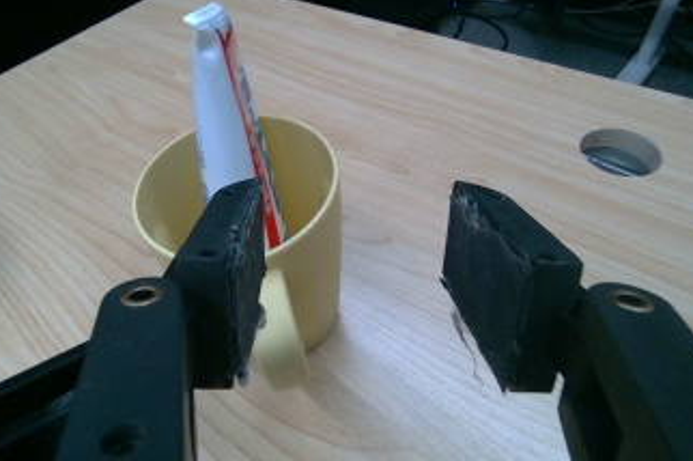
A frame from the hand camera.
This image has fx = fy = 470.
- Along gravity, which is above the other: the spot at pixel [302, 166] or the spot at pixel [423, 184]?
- The spot at pixel [302, 166]
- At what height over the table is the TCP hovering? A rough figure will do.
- 14cm
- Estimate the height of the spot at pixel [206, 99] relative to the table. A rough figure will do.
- 14cm
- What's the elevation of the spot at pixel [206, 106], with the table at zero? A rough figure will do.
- 14cm
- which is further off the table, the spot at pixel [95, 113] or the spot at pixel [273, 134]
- The spot at pixel [273, 134]
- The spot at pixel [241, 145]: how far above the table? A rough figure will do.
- 12cm
